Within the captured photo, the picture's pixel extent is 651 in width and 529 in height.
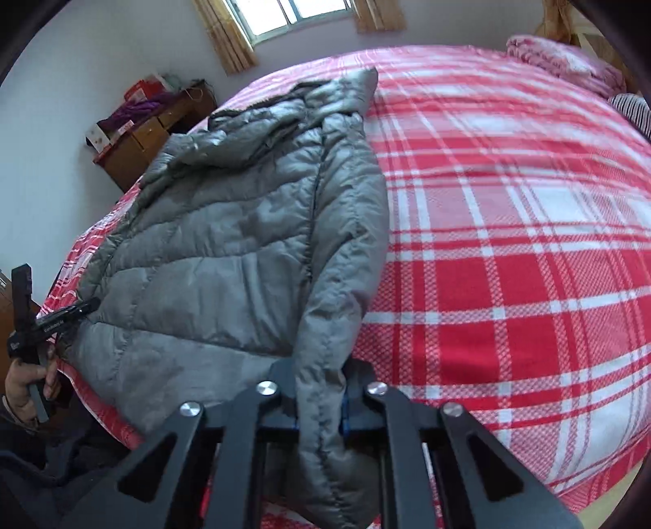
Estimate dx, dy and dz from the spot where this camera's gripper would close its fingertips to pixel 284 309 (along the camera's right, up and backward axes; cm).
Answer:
(-2.0, 1.9, -0.5)

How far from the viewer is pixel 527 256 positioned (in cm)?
11.0

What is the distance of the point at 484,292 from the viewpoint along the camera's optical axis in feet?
0.363

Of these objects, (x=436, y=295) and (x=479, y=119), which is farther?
(x=479, y=119)

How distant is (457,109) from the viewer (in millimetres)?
242

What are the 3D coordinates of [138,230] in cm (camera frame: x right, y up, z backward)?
(-24.9, 6.4, -27.5)

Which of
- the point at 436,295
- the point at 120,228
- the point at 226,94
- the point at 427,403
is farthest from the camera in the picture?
the point at 226,94

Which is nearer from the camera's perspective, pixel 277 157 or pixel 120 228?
pixel 277 157

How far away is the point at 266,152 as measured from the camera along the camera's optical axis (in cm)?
23.4

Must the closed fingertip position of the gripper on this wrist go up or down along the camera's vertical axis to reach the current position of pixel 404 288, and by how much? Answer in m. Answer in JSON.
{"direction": "up", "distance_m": 0.030}

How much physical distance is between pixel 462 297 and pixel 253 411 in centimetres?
11.1

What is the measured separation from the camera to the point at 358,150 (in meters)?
0.171

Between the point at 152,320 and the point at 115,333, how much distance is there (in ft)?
0.216

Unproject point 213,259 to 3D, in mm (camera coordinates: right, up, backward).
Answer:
(-79, 13, -177)

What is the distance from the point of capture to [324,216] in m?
0.141

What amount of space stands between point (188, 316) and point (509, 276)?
0.203 meters

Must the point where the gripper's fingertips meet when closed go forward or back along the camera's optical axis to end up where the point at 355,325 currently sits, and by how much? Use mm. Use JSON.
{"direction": "back", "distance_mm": 32}

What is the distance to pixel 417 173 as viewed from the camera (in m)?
0.181

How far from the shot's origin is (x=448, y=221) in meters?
0.144

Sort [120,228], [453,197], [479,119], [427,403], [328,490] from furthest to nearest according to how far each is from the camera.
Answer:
[120,228] → [479,119] → [453,197] → [427,403] → [328,490]

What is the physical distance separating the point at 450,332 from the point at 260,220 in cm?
14.4

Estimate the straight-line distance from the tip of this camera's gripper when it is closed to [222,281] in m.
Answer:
0.080

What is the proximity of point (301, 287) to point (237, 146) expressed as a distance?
0.186 m

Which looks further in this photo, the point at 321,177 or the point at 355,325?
the point at 321,177

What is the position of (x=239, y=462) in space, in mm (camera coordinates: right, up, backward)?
(-20, -47, -47)

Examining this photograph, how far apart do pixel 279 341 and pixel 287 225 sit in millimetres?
78

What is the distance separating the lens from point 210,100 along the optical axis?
1.859m
